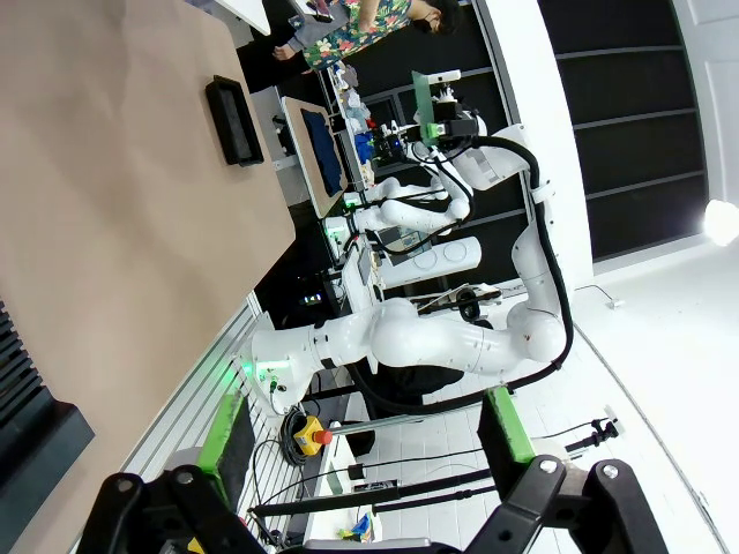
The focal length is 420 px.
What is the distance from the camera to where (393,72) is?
169.87 inches

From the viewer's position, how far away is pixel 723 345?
2818mm

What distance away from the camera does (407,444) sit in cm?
335.7

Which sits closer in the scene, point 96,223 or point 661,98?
point 96,223

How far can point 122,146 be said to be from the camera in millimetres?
431

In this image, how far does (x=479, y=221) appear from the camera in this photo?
4891 millimetres

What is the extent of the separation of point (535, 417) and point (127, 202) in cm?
336.2

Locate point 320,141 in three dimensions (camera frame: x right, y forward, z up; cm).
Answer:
(-26.0, 216.6, 76.8)

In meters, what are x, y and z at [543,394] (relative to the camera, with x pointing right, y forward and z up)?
(1.513, 3.329, -0.959)

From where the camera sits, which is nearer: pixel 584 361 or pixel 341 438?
pixel 341 438

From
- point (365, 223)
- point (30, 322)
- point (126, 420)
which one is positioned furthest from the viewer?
point (365, 223)

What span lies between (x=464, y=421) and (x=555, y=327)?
281.4cm

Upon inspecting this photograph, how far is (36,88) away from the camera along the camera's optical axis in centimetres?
28.6

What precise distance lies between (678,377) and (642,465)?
100.6 cm

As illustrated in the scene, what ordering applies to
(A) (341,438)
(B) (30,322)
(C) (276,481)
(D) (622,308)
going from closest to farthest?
(B) (30,322), (C) (276,481), (A) (341,438), (D) (622,308)

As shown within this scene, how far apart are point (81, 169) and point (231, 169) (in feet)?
1.353

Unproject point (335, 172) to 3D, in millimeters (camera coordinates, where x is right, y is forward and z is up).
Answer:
(-191, 2354, 640)

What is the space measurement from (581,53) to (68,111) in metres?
5.310

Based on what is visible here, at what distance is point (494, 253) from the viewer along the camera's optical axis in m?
5.041

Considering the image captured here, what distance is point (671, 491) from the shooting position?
1.934m

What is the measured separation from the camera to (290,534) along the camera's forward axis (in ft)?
2.756

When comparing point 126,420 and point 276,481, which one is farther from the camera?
point 276,481

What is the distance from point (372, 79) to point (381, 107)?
35.6 centimetres
